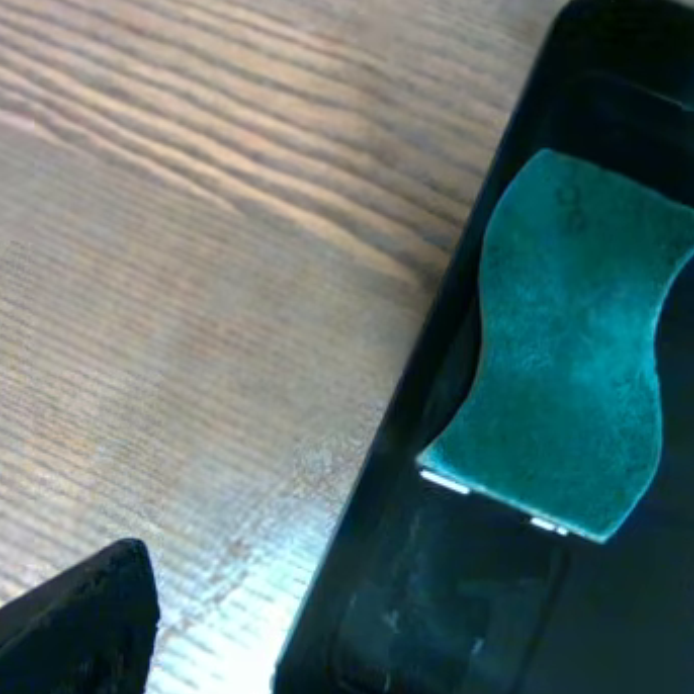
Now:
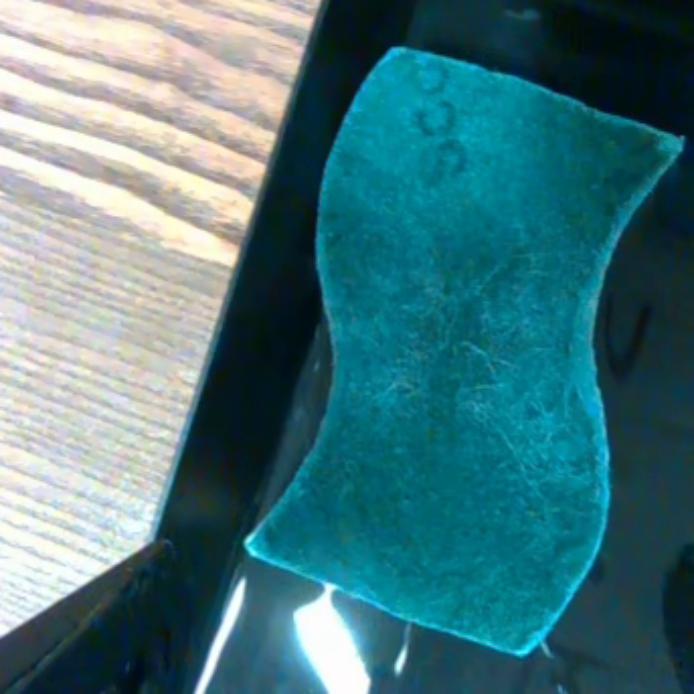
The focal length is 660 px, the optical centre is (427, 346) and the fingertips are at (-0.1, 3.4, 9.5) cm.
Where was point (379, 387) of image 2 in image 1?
[517, 359]
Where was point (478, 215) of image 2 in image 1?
[592, 256]
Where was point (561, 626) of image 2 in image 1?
[625, 523]
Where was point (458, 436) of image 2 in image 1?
[571, 392]
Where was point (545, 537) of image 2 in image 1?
[621, 463]
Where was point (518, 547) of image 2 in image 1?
[604, 467]
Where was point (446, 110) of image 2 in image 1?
[575, 190]
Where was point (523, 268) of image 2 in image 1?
[616, 291]
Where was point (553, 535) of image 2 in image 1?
[626, 462]
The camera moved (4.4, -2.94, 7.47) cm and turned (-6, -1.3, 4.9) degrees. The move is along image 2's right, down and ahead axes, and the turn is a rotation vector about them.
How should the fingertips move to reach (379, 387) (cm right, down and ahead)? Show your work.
In image 1: (517, 359)
Lens distortion: small
With the camera's turn undone = (517, 359) rotated by (6, 1.3, -4.9) degrees = (531, 281)
Shift in x = 531 − 379 = 152 px
Pixels from centre = 531 − 427 = 104 px
Depth = (focal length × move right − pixels from centre × move ahead) / shift = (660 × 4.4 − 104 × 7.47) / 152 = (2904 − 776.88) / 152 = 2127.12 / 152 = 14.0 cm
Right of the camera = (x − centre x) × depth / focal length = (379 − 427) × 14.0 / 660 = -1.0 cm
Down from the camera = (y − centre y) × depth / focal length = (387 − 346) × 14.0 / 660 = 0.9 cm
From the fingertips = (right, down, depth) − fingertips = (-1.0, 0.9, 14.0) − (-0.1, 3.4, 9.5) = (-0.9, -2.5, 4.5) cm
Between the fingers? no
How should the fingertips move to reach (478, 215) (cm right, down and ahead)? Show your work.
In image 1: (592, 256)
Lens distortion: small
With the camera's turn undone = (592, 256) rotated by (6, 1.3, -4.9) degrees = (600, 169)
Shift in x = 600 − 478 = 122 px
Pixels from centre = 600 − 427 = 173 px
Depth = (focal length × move right − pixels from centre × move ahead) / shift = (660 × 4.4 − 173 × 7.47) / 122 = (2904 − 1292.31) / 122 = 1611.69 / 122 = 13.2 cm
Right of the camera = (x − centre x) × depth / focal length = (478 − 427) × 13.2 / 660 = 1.0 cm
Down from the camera = (y − centre y) × depth / focal length = (215 − 346) × 13.2 / 660 = -2.6 cm
From the fingertips = (right, down, depth) − fingertips = (1.0, -2.6, 13.2) − (-0.1, 3.4, 9.5) = (1.1, -6.0, 3.7) cm
Between the fingers? no
